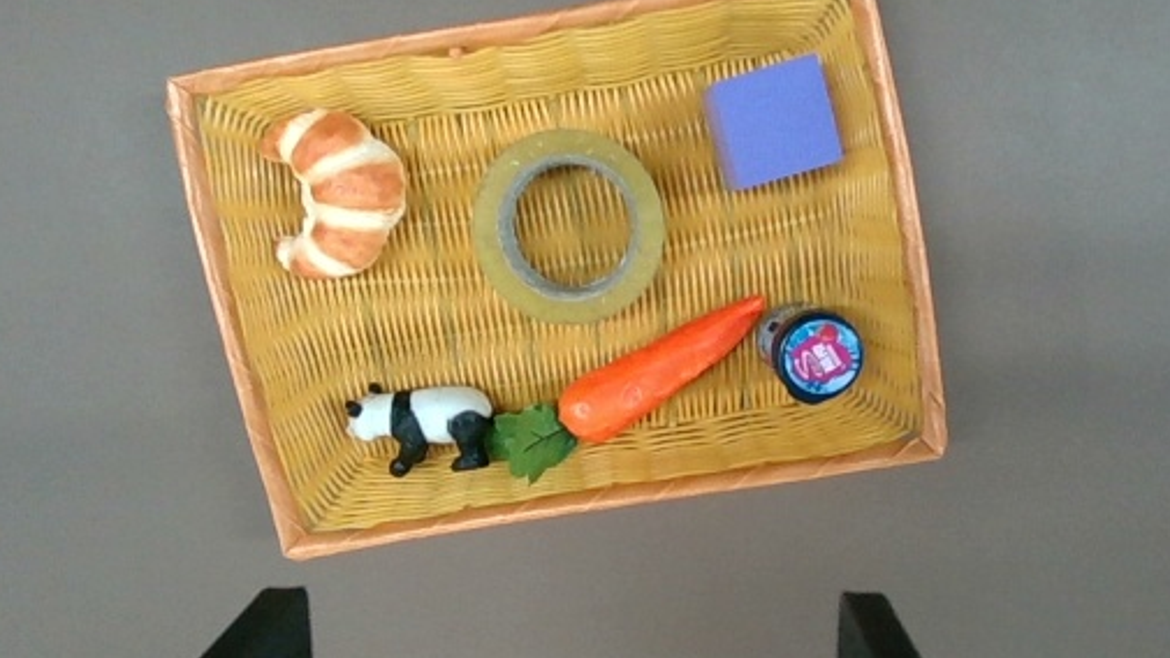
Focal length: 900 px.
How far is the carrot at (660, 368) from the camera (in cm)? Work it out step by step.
True size ~ 13.8 cm
Opposite edges: (566, 425), (762, 307)
Size in pixels = sqrt((762 - 566)**2 + (425 - 307)**2) = 229 px
Depth = focal length * true size / size in pixels = 900 * 13.8 / 229 = 54.2 cm
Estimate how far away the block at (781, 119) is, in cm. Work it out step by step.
True size ~ 6.5 cm
Opposite edges: (715, 139), (830, 106)
Size in pixels = sqrt((830 - 715)**2 + (139 - 106)**2) = 120 px
Depth = focal length * true size / size in pixels = 900 * 6.5 / 120 = 48.8 cm
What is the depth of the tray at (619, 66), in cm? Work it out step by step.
True size ~ 39.7 cm
Opposite edges: (218, 321), (917, 205)
Size in pixels = sqrt((917 - 218)**2 + (321 - 205)**2) = 709 px
Depth = focal length * true size / size in pixels = 900 * 39.7 / 709 = 50.4 cm
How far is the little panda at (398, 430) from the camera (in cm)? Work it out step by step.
True size ~ 8.6 cm
Opposite edges: (348, 429), (487, 433)
Size in pixels = sqrt((487 - 348)**2 + (433 - 429)**2) = 139 px
Depth = focal length * true size / size in pixels = 900 * 8.6 / 139 = 55.7 cm
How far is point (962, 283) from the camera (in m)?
0.57
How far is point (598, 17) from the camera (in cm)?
48.9
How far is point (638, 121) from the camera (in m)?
0.55
